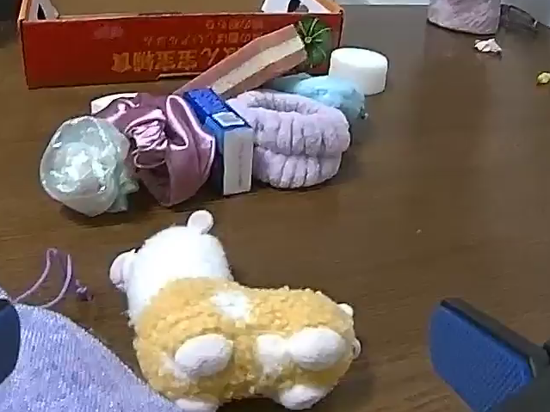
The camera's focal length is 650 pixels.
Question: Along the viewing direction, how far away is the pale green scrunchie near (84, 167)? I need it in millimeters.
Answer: Around 403 mm.

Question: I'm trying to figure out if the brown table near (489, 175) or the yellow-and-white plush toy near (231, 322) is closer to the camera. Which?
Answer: the yellow-and-white plush toy

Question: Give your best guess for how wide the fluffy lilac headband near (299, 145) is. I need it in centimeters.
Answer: It's about 7.1 cm across.

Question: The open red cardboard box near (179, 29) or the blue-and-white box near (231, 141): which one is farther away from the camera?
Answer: The farther one is the open red cardboard box.

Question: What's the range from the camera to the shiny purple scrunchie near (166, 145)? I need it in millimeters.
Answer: It's about 413 mm away.

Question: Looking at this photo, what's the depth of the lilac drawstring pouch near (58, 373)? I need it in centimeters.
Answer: The depth is 25.4 cm.

